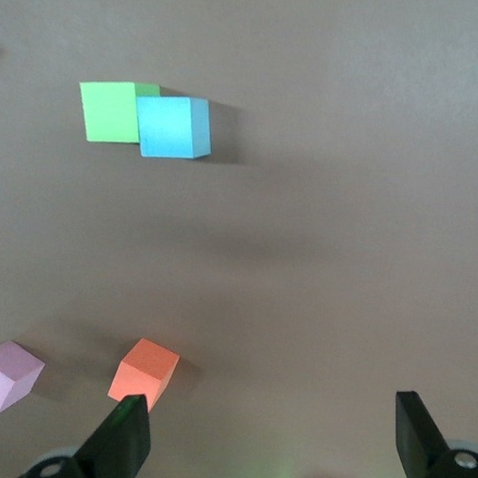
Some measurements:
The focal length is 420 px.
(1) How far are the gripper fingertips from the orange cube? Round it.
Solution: The orange cube is located 43 cm from the end effector's fingertips.
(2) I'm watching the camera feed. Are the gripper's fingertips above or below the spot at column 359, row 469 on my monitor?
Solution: In the image, the gripper's fingertips are above the spot at column 359, row 469.
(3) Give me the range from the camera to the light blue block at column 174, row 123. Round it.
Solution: The camera sees the light blue block at column 174, row 123 at a depth of 43 cm.
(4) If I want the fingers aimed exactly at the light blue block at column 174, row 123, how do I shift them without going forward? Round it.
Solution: The end effector points straight at the light blue block at column 174, row 123 after shifting 12 cm left and 15 cm up.
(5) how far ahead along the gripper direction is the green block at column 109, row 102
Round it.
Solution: Depth-wise, along the approach, the green block at column 109, row 102 lies in front of the fingers by 29 cm.
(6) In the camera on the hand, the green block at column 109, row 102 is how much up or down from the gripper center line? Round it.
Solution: Measured in the wrist cam image, the green block at column 109, row 102's vertical distance from the end effector's aim line is 18 cm up.
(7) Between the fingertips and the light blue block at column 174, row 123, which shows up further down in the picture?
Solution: The fingertips are further down in the picture.
